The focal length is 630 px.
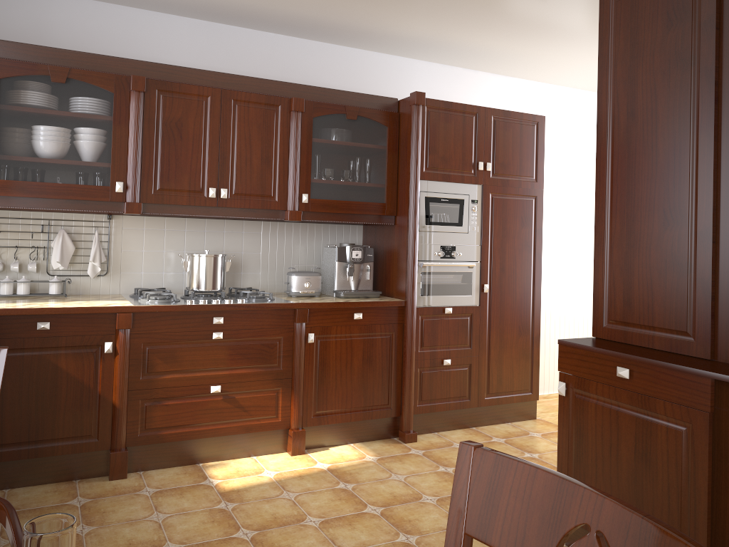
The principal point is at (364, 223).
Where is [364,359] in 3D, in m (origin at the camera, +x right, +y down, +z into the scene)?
(0.00, 0.78, 3.59)

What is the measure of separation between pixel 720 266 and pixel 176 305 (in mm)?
2335

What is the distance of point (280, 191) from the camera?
350 cm

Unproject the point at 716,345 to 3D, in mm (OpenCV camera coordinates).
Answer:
(1157, 401, 2069)

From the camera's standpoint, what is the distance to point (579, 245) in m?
5.13

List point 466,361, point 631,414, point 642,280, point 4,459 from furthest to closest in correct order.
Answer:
point 466,361 > point 4,459 > point 642,280 > point 631,414

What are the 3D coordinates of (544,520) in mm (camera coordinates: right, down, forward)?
(173, 285, 604)

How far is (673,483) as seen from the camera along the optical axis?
6.49ft

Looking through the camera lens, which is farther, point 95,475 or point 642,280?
point 95,475

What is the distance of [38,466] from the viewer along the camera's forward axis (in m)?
2.86

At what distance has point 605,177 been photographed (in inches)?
97.7

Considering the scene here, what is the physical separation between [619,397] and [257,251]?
7.75ft

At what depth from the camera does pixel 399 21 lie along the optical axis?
3689mm

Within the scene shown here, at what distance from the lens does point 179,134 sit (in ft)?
10.7

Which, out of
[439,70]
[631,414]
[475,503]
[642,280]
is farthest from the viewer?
[439,70]

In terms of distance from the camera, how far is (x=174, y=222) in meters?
3.68

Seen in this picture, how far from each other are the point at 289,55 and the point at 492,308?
207 cm

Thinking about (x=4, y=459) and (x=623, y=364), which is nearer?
(x=623, y=364)

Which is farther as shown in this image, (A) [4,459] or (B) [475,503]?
(A) [4,459]

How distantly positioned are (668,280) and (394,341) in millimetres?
1787

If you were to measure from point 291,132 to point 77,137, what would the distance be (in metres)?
1.09

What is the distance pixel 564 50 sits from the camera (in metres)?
4.13

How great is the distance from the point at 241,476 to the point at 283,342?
69cm
